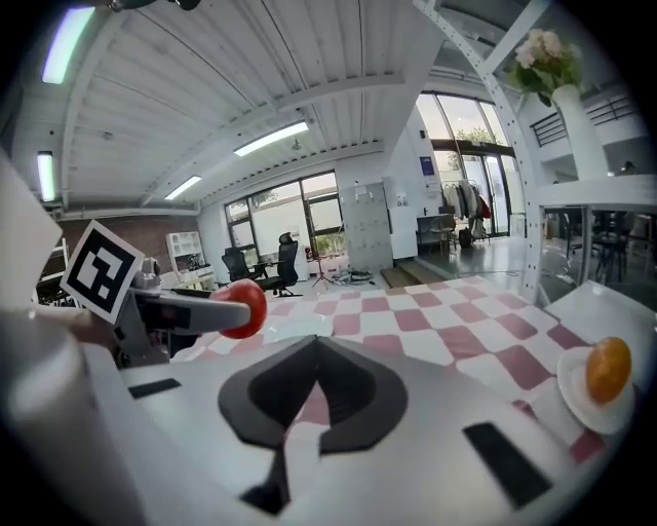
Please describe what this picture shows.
The picture shows a wide-angle view from a gripper over a table with a checkered cloth, with a red fruit at another gripper on the left, an orange fruit on a white plate on the right, and a bright room with office chairs and large windows behind.
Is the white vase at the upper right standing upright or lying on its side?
The white vase is standing upright.
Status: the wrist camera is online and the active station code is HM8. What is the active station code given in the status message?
HM8
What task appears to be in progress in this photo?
A robotic gripper appears to be handling a red fruit over a table, possibly to place it on a plate.
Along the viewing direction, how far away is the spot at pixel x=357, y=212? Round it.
The spot at pixel x=357, y=212 is at a depth of 3.0 m.
